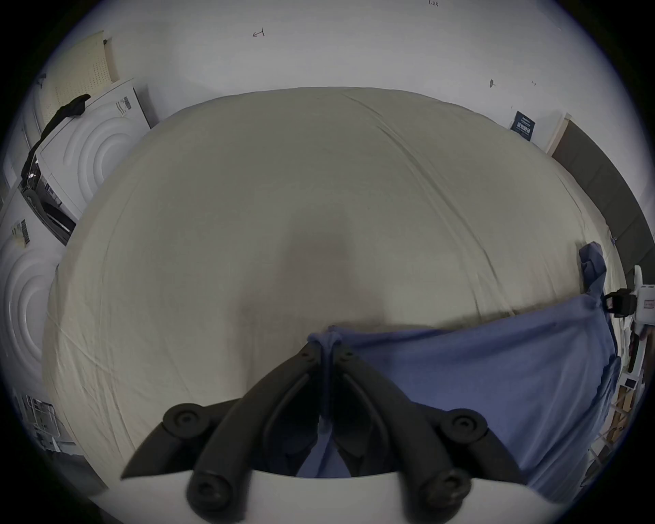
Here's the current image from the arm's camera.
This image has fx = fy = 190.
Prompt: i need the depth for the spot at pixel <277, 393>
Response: 6.2 cm

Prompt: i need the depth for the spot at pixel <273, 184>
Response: 18.8 cm

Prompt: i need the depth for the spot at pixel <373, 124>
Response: 27.2 cm

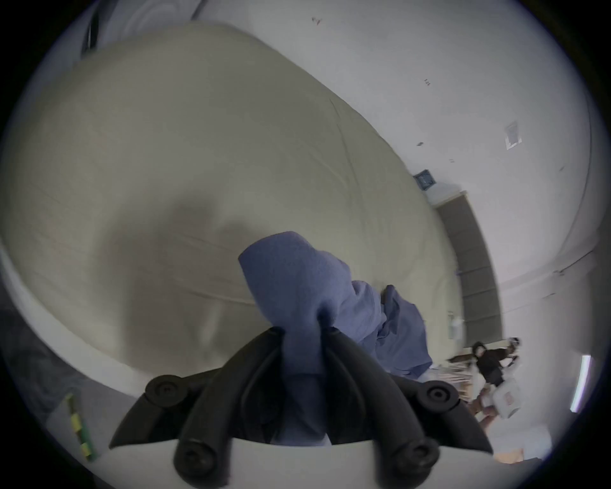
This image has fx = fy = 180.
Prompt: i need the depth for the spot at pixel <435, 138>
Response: 84.7 cm

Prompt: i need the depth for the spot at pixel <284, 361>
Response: 7.3 cm

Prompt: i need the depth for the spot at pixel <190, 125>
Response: 16.9 cm

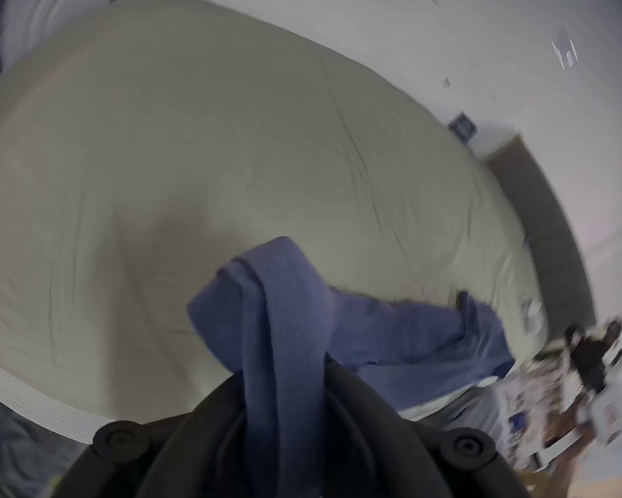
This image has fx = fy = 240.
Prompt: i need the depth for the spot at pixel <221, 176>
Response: 25.2 cm

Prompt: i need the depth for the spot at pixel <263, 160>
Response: 29.1 cm

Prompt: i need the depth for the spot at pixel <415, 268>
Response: 35.8 cm

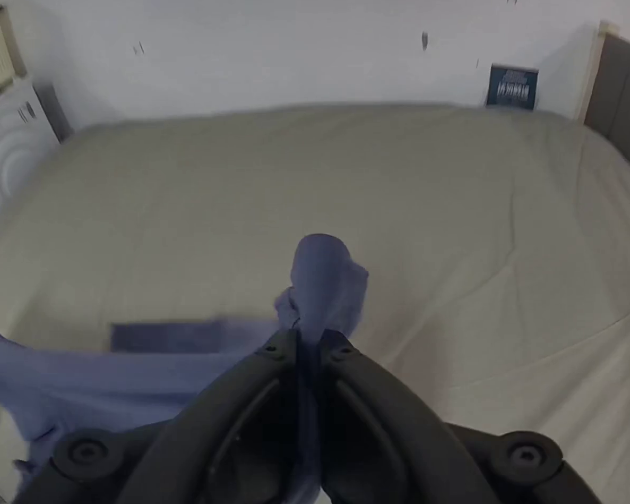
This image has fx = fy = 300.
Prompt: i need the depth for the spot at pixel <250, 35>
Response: 73.9 cm

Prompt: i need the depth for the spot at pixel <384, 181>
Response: 55.5 cm

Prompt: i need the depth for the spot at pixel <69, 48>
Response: 76.7 cm

